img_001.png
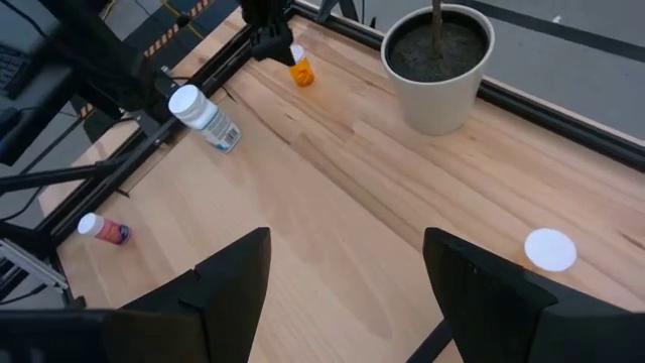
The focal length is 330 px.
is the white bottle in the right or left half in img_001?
Left.
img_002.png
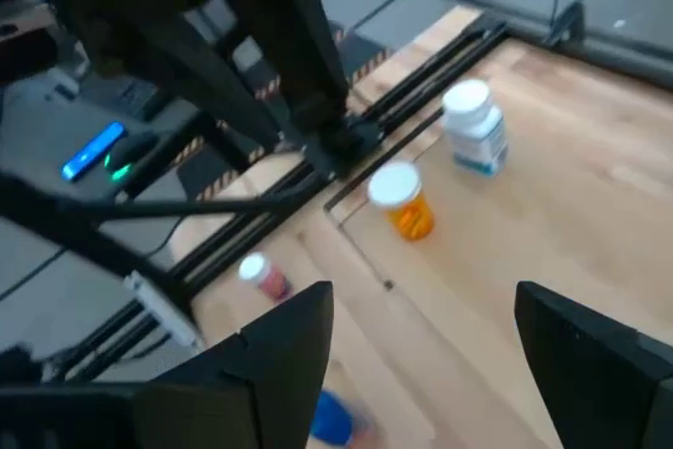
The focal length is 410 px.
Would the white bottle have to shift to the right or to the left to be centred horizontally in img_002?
Left.
